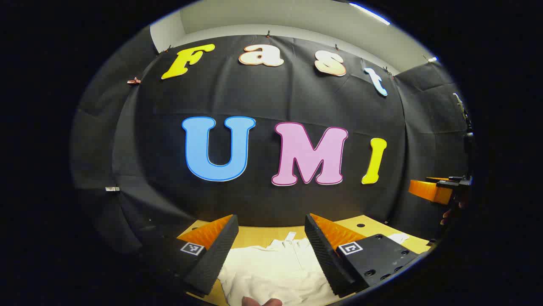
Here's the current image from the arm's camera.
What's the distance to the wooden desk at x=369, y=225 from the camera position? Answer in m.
0.546 metres

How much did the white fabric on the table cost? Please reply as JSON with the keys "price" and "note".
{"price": null, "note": "The photo doesn't show what the white fabric cost, so I can't tell."}

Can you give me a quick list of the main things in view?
Colourful letters, black cloth backdrop, gripper fingers, white fabric, wooden tabletop

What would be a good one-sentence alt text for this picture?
A fisheye view past two gripper fingers shows white fabric on a table in front of a black backdrop with colourful letters.

